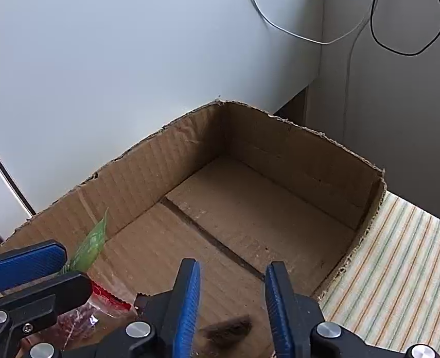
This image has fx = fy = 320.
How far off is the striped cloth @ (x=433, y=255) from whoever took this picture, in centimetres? 21.2 centimetres
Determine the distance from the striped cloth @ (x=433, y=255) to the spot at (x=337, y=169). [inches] 4.4 inches
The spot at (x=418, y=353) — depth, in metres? 0.059 metres
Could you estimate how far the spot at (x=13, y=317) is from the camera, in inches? 3.8 inches
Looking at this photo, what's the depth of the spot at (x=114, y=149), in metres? 0.331 metres
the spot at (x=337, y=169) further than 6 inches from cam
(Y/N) Y
